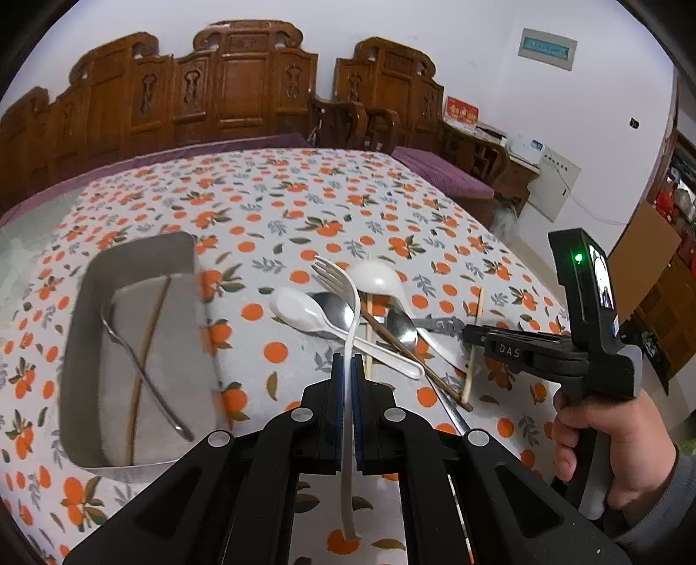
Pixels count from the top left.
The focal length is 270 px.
Looking through the camera, point (296,117) is about 41.7 in away.
Measured from the camera, the closer of point (259,297) and point (219,340) is point (219,340).
Taking point (266,268) as the reference, point (431,141) is farther away by 43.6 in.
The photo places point (555,311) at a depth of 13.3 in.
Measured in 3D, the distance from point (555,311) to point (296,117) is 50.3 in.
From where the picture was taken, point (376,132) is about 33.4 in away.
The straight-line distance between point (266,268) and point (259,297) is 1.7 in.
The straight-line distance between point (431,141) and point (376,132) is 30.0 in.
